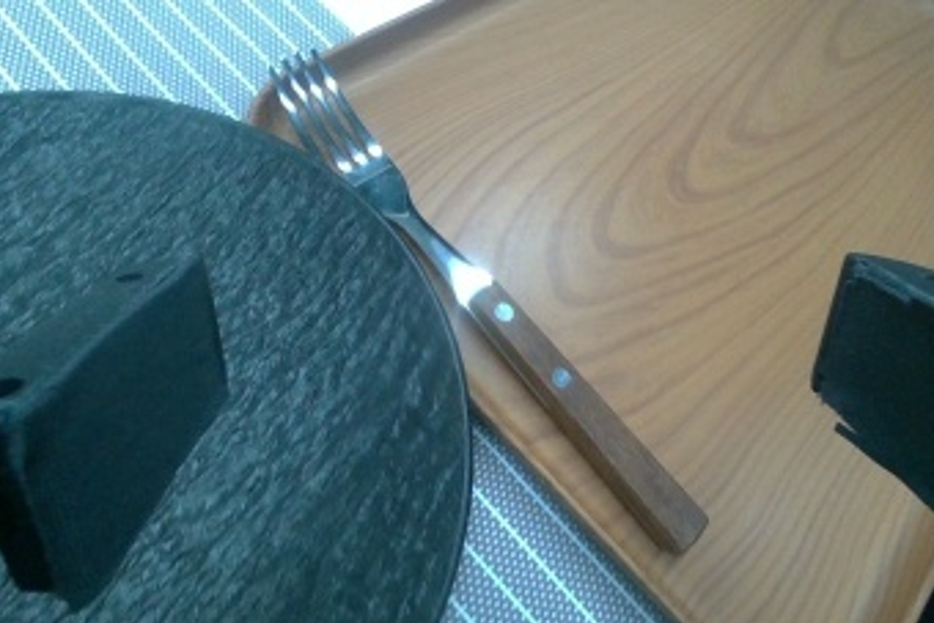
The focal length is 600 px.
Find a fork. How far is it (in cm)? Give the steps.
Pixel: (336, 138)
Edges: (280, 63), (687, 546)
Size in the image = √((687 - 280)² + (546 - 63)²) = 632 px
Physical size ≈ 20.7 cm
Distance = focal length · physical size / size in the image = 600 · 20.7 / 632 = 19.7 cm
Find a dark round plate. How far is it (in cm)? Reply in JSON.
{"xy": [67, 185], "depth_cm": 17.2}
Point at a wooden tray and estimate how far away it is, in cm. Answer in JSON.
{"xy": [657, 152], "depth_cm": 24.1}
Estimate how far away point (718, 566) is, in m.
0.178
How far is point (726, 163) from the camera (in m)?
0.247
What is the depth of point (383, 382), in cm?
16.4
